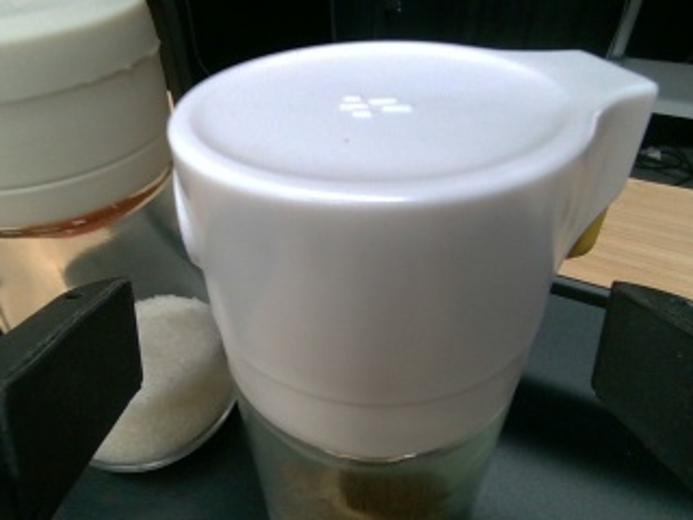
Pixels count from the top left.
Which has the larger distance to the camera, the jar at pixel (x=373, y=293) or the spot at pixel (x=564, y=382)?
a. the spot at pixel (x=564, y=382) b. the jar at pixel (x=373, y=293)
a
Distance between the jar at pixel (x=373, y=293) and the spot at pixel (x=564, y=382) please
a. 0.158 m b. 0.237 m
a
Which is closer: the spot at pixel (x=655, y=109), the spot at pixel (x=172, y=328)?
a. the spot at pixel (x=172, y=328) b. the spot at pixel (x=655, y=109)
a
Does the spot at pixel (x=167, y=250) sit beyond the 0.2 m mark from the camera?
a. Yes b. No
b
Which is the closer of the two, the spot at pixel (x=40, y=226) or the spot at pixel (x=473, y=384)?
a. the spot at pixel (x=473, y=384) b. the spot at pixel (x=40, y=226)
a
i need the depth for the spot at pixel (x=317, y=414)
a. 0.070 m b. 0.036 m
a
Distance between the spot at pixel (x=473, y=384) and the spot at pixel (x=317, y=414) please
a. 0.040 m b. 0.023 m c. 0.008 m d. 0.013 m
b
